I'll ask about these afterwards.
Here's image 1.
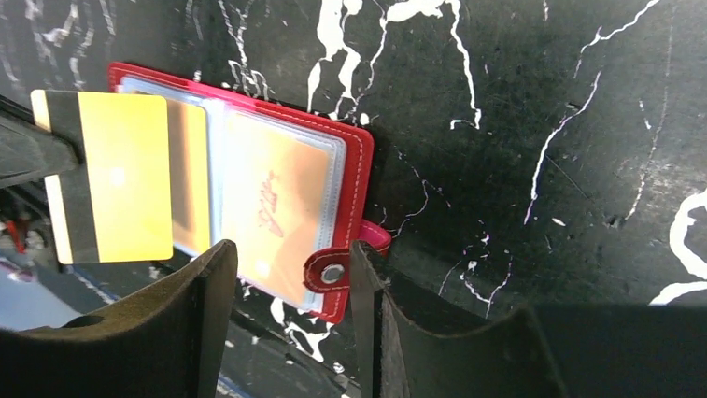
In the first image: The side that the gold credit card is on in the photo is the left.
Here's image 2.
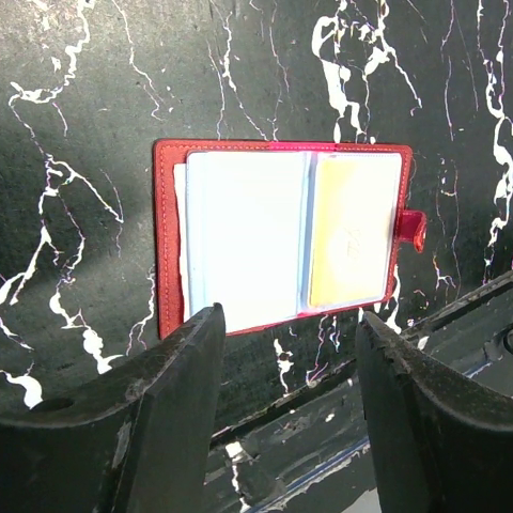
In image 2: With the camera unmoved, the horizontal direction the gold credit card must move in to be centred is left.
